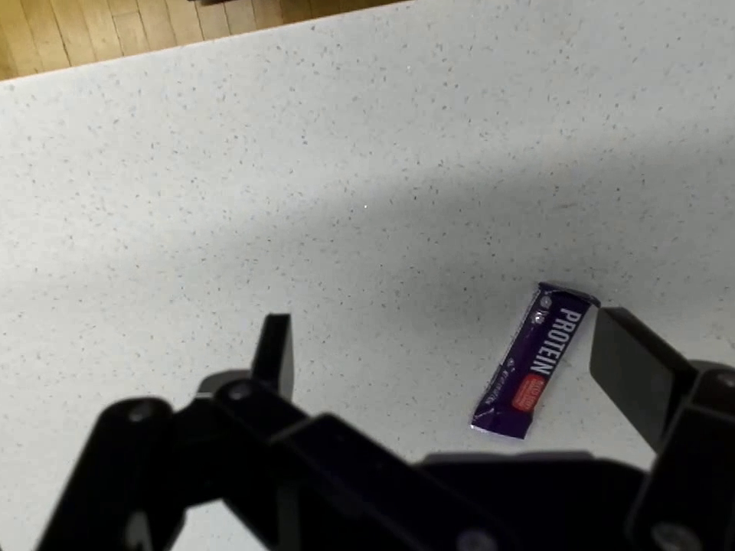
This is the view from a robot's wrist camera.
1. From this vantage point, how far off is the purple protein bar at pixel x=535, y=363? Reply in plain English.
It's roughly 45.2 cm from the lens.
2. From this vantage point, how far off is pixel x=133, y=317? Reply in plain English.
It's roughly 43.6 cm from the lens.
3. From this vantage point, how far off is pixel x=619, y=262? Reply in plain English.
It's roughly 44.5 cm from the lens.
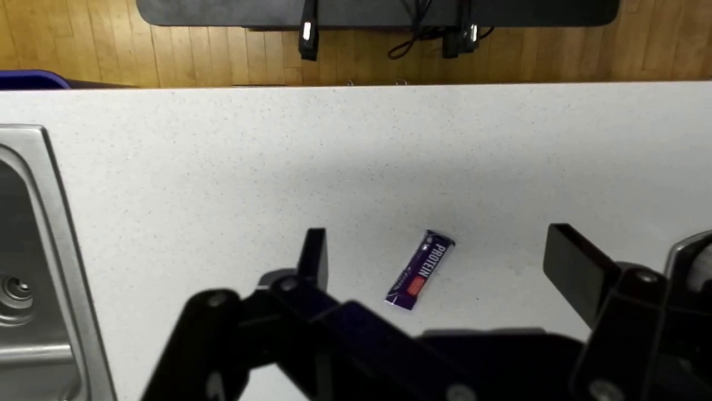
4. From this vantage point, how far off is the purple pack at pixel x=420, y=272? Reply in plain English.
It's roughly 63.6 cm from the lens.
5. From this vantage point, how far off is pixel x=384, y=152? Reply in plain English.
It's roughly 58.9 cm from the lens.
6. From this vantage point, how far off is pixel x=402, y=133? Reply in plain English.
It's roughly 58.3 cm from the lens.
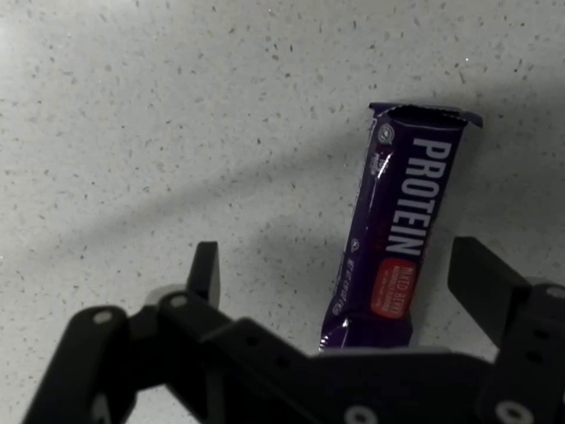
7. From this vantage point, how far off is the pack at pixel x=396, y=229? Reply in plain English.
It's roughly 21.3 cm from the lens.
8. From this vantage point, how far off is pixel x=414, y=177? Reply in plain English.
It's roughly 20.4 cm from the lens.
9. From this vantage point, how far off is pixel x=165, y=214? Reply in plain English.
It's roughly 22.8 cm from the lens.
